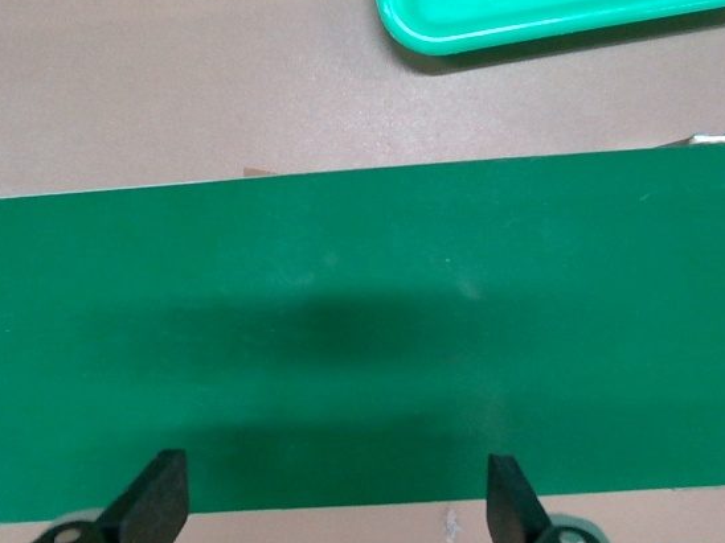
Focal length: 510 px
dark-green conveyor belt position in the image:
(372,345)
depth of the brown table at (148,81):
28.3 centimetres.
estimated depth of the spot at pixel (445,239):
21.2 centimetres.
line length the spot at pixel (151,197) to the spot at pixel (670,474):
25.3 centimetres.
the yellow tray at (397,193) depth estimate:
No yellow tray in view.
